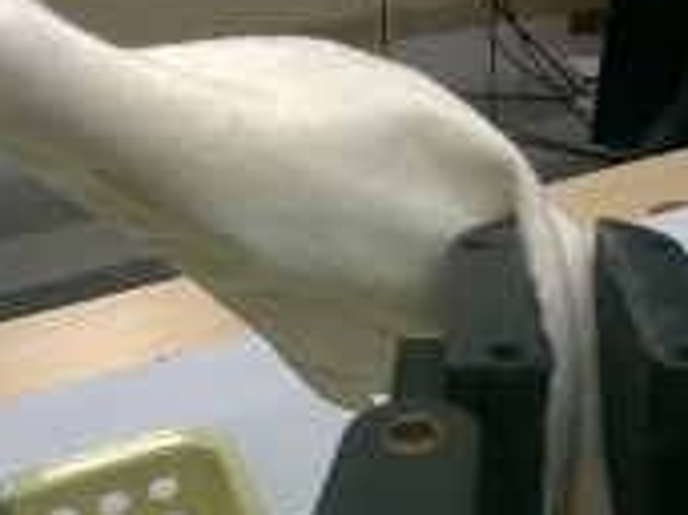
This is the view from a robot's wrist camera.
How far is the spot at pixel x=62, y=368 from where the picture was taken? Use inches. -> around 19.1 inches
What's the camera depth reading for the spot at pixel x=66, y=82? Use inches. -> around 3.9 inches
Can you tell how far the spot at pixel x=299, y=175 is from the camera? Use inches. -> around 4.3 inches
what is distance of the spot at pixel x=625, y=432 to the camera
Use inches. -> around 3.3 inches
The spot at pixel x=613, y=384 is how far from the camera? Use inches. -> around 3.6 inches
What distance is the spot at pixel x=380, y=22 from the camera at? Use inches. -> around 70.6 inches
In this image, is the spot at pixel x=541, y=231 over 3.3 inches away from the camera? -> yes
